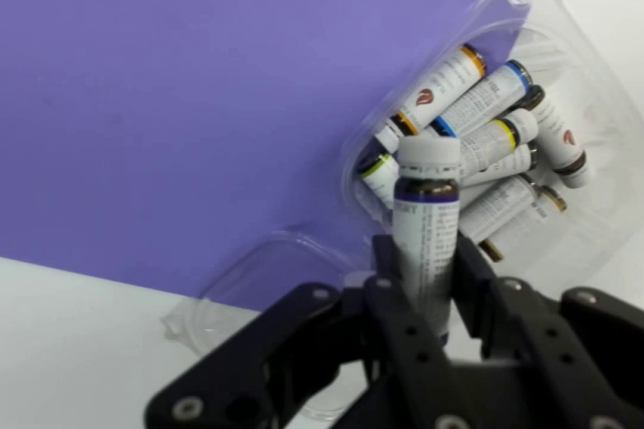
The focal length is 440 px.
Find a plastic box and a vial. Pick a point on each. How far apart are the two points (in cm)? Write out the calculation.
Plastic box: at (623, 190), depth ≈ 33.6 cm
Vial: at (426, 238), depth ≈ 15.4 cm
Difference in the image plane ≈ 18.7 cm
Depth difference = 33.6 - 15.4 = 18.2 cm
Straight-line distance = sqrt(difference in the image plane^2 + depth difference^2) = sqrt(18.7^2 + 18.2^2) = 26.1 cm
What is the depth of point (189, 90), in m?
0.267
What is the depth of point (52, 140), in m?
0.266
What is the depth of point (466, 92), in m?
0.278
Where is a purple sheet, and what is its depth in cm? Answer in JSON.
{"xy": [141, 137], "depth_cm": 27.4}
